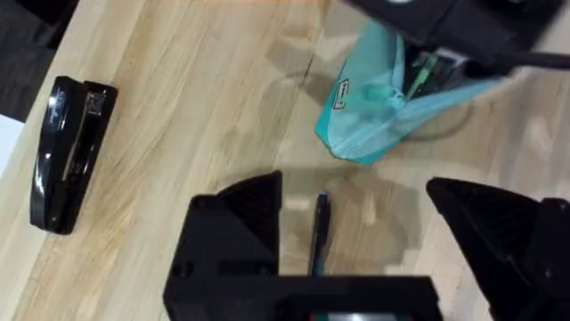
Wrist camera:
The distance from the camera to the black stapler at (x=69, y=152) is 36.1 cm.
The distance from the camera to the spot at pixel (x=406, y=69) is 34.8 cm.
The distance from the camera to the pen at (x=318, y=234) is 35.7 cm.
